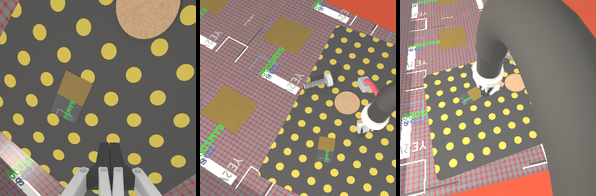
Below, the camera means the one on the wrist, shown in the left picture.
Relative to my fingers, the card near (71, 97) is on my left.
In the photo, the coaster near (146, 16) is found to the right of the gripper.
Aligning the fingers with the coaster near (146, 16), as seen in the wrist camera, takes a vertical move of 15.2 cm up.
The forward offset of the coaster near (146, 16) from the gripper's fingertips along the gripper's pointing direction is 11.0 cm.
